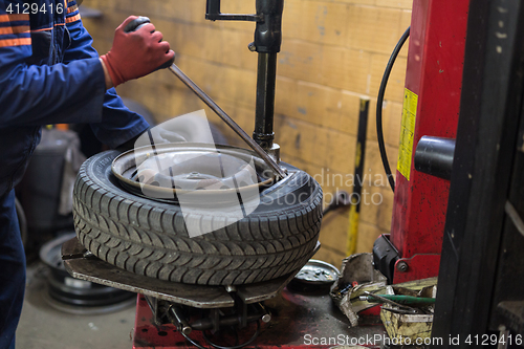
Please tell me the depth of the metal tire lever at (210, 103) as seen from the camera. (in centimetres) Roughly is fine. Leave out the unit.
193
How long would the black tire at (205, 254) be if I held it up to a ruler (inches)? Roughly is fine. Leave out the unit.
22
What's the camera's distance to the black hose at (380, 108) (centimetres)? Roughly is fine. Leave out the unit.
219
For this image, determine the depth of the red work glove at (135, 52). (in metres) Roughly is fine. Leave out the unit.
1.82
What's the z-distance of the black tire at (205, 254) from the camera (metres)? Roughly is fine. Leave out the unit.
1.69
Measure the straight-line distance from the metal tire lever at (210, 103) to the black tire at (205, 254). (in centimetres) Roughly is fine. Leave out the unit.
44
